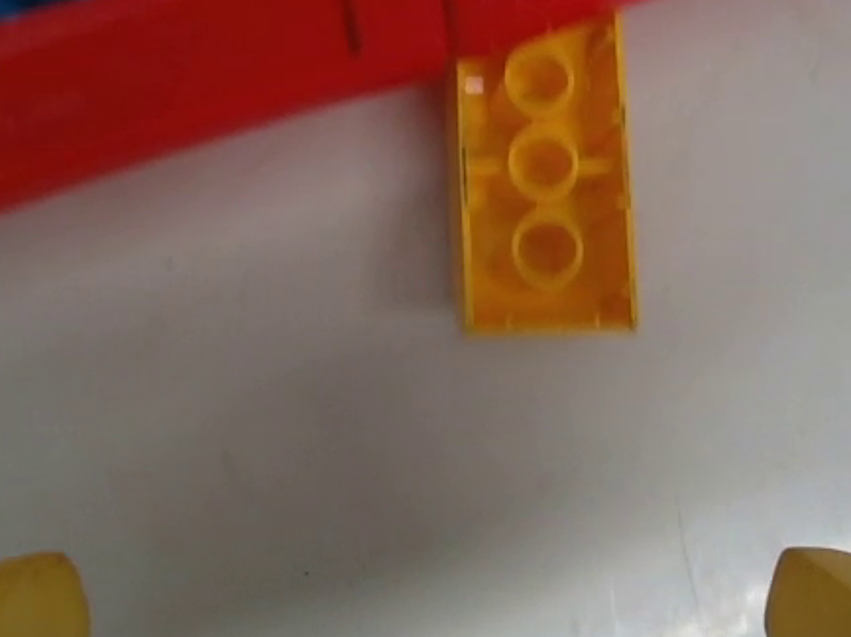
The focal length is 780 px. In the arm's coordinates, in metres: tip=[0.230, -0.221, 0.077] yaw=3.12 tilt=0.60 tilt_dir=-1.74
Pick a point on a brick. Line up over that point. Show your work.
Brick: pixel (545, 187)
Spot straight below the gripper: (393, 524)
Error right in the picture ≈ 0.028 m
Error up in the picture ≈ 0.063 m
Picture right, in the arm's axes = (cos(yaw), sin(yaw)) = (cos(3.12), sin(3.12)) = (-1.000, 0.022)
Picture up, in the arm's axes = (-sin(yaw), cos(yaw)) = (-0.022, -1.000)
Move = error right × picture right + error up × picture up = 0.028 × (-1.000, 0.022) + 0.063 × (-0.022, -1.000) = (-0.029, -0.062) m
Target = tip + move = (0.230, -0.221) + (-0.029, -0.062) = (0.201, -0.283) m
Distance to move = √((-0.029)² + (-0.062)²) = 0.068 m
Already lined up (within 0.02 m)? 0.068 ≥ 0.02, so no
